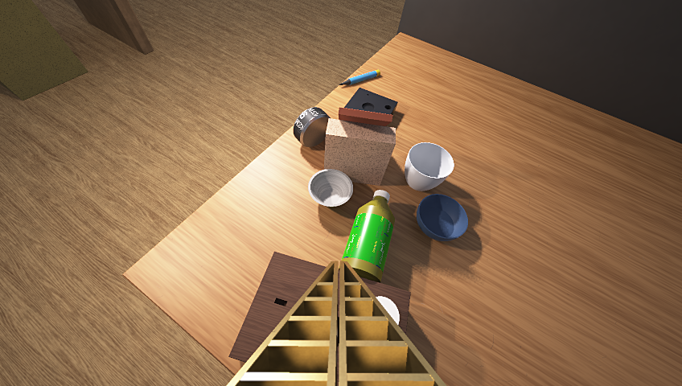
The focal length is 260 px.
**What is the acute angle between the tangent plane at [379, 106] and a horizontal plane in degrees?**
0

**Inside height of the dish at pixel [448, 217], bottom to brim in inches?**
1.2

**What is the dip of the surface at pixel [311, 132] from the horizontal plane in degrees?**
90

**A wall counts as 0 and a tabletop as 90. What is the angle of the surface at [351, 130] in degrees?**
90

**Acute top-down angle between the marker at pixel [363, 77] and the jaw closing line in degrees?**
32

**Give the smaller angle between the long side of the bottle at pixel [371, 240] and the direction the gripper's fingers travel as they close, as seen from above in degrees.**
72

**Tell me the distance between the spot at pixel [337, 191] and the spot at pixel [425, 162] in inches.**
8.2

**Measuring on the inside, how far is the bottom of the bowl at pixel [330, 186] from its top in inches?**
1.4

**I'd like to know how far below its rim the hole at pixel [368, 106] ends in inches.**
0.3

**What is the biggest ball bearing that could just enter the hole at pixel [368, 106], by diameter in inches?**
1.2

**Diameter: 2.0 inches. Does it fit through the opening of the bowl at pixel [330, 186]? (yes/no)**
Yes

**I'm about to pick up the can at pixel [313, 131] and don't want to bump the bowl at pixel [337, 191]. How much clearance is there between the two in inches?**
3.4

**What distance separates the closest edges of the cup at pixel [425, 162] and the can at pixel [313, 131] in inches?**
7.1

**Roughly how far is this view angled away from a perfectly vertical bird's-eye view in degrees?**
33

